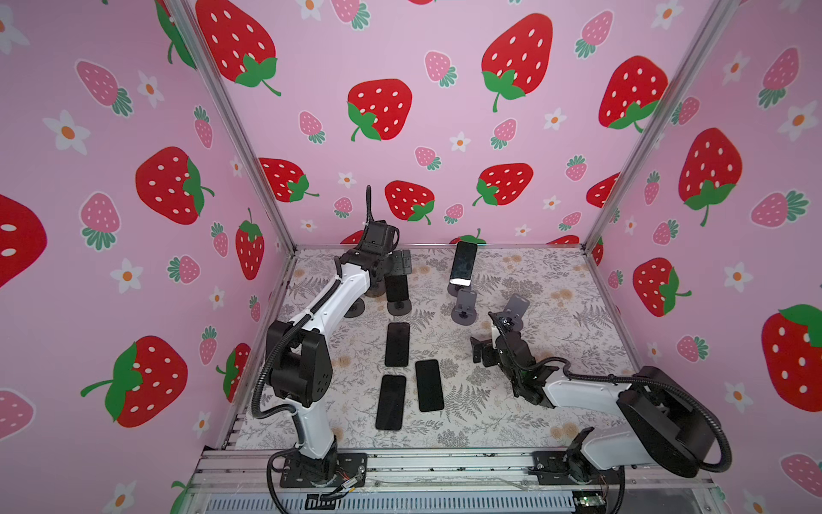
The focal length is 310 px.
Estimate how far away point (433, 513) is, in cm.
70.7
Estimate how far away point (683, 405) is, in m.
0.458
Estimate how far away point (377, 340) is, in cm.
98.0
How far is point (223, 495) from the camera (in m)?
0.725
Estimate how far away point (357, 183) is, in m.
1.063
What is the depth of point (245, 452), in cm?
79.3
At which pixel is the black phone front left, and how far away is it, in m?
(397, 337), 0.966 m
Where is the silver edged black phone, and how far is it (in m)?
(428, 381), 0.882 m
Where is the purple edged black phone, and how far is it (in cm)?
(392, 401), 86.3 cm
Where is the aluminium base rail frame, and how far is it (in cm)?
(233, 481), 74.1 cm
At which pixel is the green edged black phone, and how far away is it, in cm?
(462, 271), 103.7 cm
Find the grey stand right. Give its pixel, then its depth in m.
(517, 305), 0.951 m
